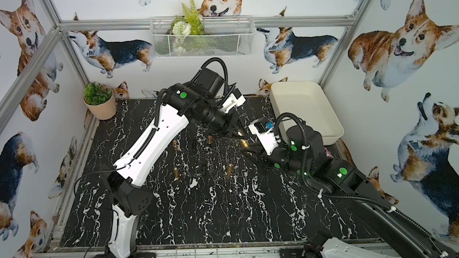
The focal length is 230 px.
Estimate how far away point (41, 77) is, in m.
0.84
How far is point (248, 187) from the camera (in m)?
0.93
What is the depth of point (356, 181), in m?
0.47
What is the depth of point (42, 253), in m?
0.83
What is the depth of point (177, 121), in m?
0.50
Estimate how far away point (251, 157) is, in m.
0.66
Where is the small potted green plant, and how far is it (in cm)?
(100, 99), 105.2 cm
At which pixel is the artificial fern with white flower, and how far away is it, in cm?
(189, 23), 83.2 cm
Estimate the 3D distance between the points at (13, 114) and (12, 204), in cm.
26.8
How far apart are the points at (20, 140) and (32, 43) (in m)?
0.34
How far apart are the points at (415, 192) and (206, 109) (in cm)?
70.9
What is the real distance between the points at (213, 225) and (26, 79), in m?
0.78
